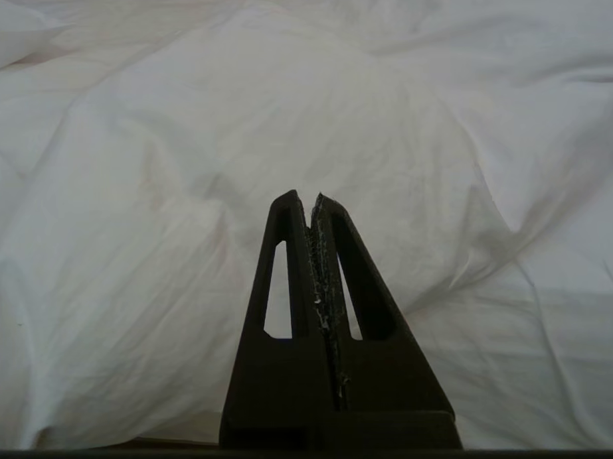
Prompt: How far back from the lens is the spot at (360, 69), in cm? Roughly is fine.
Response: 26

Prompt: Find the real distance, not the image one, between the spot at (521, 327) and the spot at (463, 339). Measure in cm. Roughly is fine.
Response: 4

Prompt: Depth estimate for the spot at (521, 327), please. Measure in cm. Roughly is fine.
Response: 35

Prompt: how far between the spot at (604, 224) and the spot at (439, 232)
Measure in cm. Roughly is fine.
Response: 19

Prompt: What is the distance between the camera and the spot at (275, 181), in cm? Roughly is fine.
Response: 24

